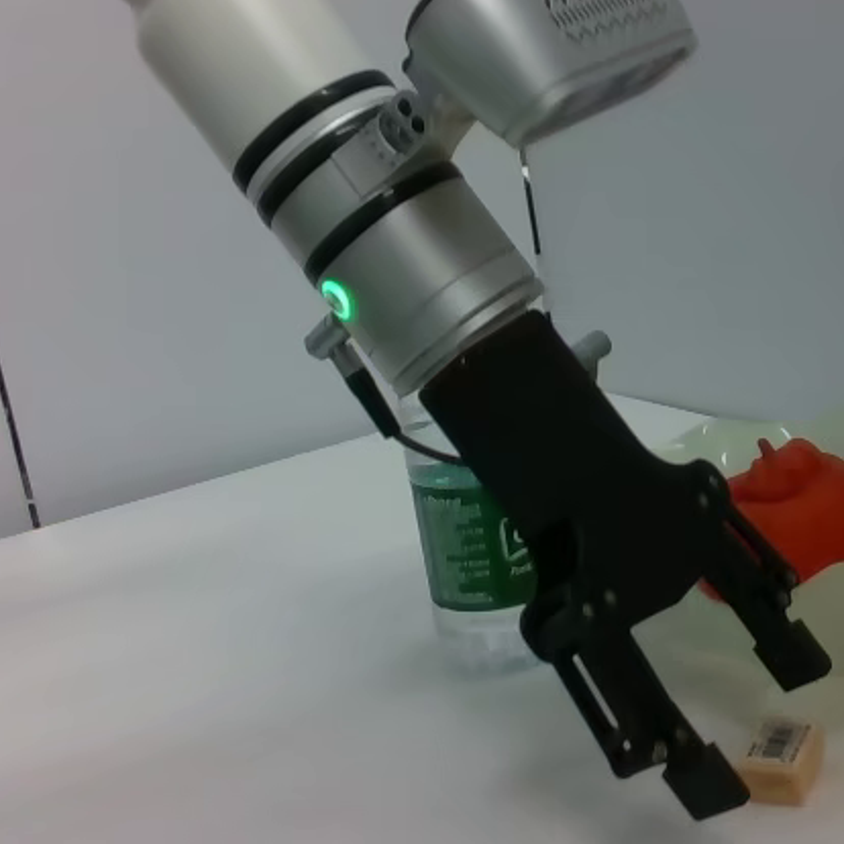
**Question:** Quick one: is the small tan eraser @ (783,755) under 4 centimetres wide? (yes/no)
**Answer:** Yes

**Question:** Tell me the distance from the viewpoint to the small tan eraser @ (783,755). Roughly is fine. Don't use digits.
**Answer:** Forty centimetres

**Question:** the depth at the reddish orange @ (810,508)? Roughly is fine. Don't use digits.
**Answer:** Fifty centimetres

